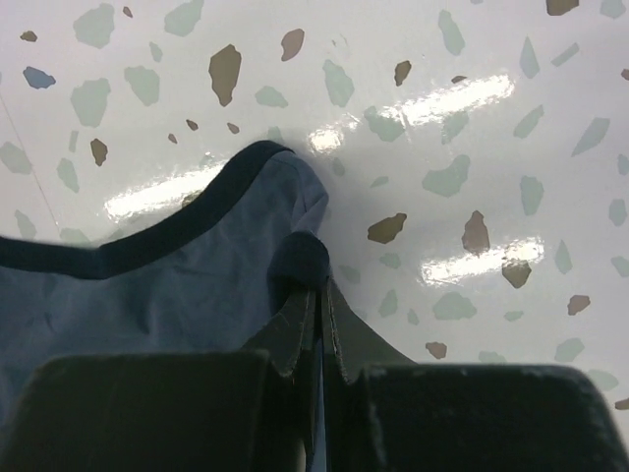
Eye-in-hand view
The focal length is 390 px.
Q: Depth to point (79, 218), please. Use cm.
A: Its depth is about 19.5cm.
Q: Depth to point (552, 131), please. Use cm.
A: Estimated at 16.0cm.
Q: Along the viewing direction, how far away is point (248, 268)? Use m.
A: I'd say 0.189m.
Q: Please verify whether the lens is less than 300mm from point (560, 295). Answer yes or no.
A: Yes.
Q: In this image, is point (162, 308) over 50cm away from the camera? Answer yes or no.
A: No.
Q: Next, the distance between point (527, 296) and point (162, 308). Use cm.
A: It's about 18.0cm.
